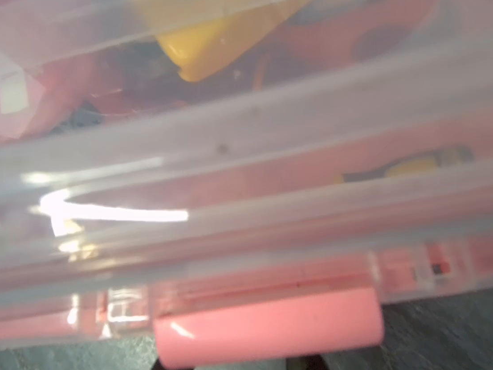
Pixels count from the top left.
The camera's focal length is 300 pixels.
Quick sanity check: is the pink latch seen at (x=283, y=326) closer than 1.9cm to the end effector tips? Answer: no
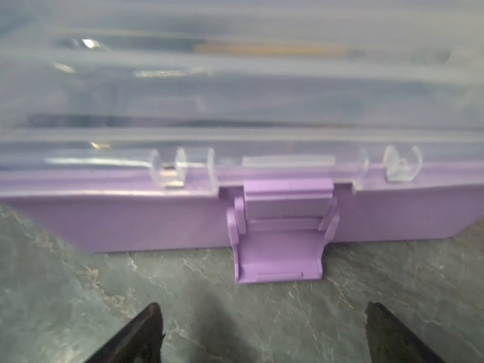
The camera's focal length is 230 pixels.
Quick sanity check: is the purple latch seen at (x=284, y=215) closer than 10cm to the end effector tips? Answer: yes
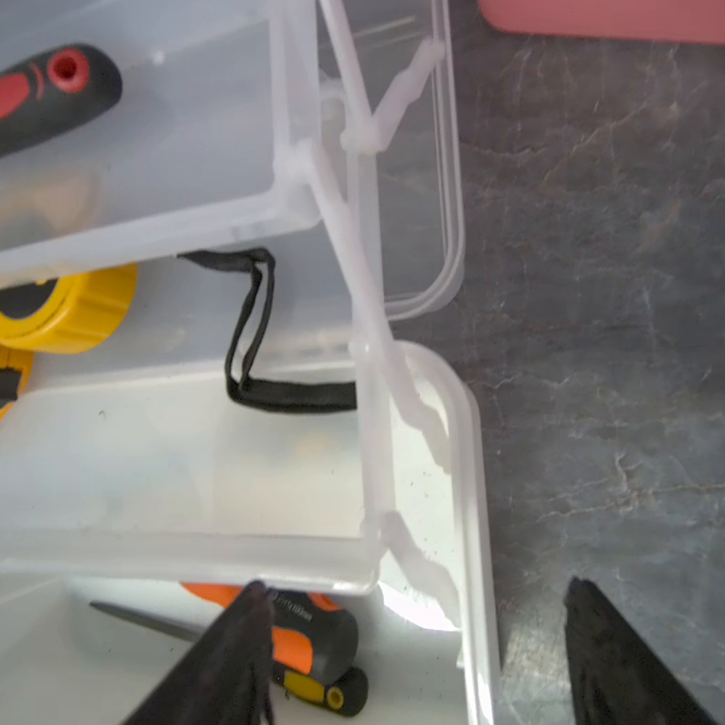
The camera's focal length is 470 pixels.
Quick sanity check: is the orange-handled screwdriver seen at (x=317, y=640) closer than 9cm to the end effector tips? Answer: no
